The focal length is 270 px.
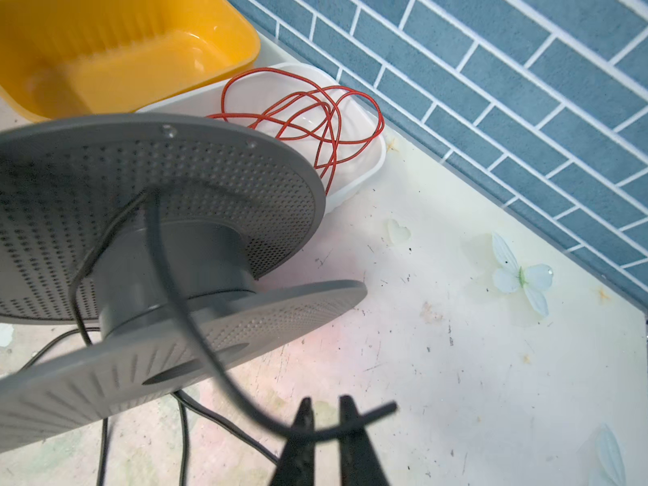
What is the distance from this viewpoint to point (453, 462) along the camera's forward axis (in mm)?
256

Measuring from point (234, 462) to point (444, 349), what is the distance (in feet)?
0.760

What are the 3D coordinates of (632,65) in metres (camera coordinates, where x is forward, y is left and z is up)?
(0.286, -0.313, 0.169)

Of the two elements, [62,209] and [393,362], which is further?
[393,362]

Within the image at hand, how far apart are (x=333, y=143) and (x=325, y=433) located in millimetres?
268

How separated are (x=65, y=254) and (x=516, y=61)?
45.0 cm

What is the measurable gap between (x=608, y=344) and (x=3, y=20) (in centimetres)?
76.9

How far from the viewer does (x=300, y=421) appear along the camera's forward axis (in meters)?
0.079

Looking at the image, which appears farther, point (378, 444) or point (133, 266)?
point (378, 444)

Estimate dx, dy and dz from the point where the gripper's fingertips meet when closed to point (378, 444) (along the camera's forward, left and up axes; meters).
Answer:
(0.153, -0.051, -0.120)

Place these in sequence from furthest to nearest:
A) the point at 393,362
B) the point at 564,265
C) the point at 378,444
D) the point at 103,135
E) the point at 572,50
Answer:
1. the point at 564,265
2. the point at 572,50
3. the point at 393,362
4. the point at 378,444
5. the point at 103,135

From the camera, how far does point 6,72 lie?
0.884 ft

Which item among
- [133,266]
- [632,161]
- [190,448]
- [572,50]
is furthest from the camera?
[632,161]

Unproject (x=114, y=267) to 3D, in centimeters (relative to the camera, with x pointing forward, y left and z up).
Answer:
(12.5, 9.6, -1.1)

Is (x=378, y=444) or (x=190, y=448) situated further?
(x=378, y=444)

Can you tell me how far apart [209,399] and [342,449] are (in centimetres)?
19.9

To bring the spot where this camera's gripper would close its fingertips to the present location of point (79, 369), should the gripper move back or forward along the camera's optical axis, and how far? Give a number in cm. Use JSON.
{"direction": "back", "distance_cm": 3.2}

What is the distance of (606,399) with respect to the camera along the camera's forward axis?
33.2 centimetres

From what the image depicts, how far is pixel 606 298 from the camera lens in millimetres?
404

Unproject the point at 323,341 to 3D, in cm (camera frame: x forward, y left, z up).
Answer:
(27.1, 0.0, -9.3)

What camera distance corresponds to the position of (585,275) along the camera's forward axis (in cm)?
41.2

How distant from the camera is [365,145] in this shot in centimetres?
31.8

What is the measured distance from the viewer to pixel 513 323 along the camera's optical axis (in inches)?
13.45

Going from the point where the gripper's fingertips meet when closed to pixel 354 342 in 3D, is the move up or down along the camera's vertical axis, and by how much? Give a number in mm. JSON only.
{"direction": "down", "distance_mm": 42}

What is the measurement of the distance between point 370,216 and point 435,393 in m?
0.199

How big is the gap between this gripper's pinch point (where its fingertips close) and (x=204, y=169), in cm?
9.7

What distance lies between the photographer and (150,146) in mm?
94
